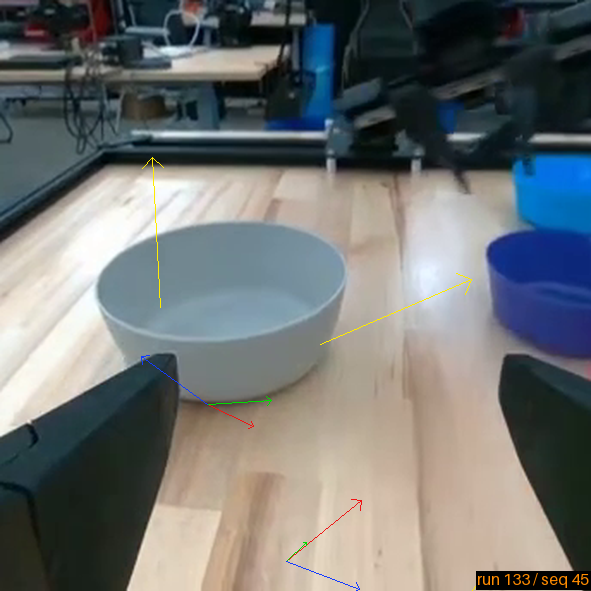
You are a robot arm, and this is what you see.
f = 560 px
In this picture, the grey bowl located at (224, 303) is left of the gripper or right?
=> Left.
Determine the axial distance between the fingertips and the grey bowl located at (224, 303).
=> Approximately 30.1 centimetres.
